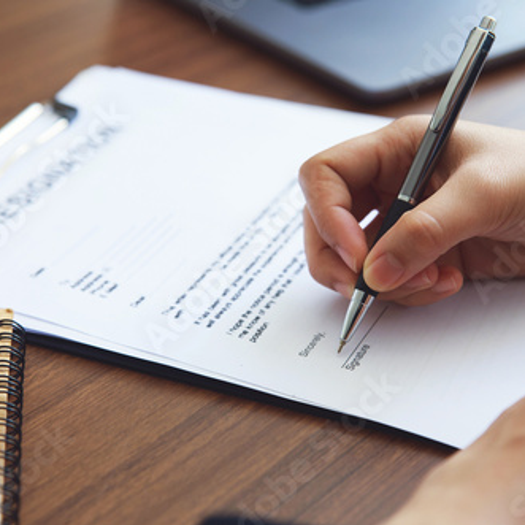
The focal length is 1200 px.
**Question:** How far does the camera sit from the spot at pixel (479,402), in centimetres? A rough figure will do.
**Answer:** 43 cm

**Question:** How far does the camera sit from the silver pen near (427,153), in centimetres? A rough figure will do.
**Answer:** 47 cm

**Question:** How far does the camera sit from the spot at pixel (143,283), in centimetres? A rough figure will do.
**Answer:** 49 cm

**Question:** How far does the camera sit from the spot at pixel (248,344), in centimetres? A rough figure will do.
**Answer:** 45 cm

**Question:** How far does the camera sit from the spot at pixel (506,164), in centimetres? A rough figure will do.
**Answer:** 47 cm

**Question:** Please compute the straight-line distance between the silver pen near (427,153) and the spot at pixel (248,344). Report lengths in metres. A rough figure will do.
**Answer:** 0.10 m

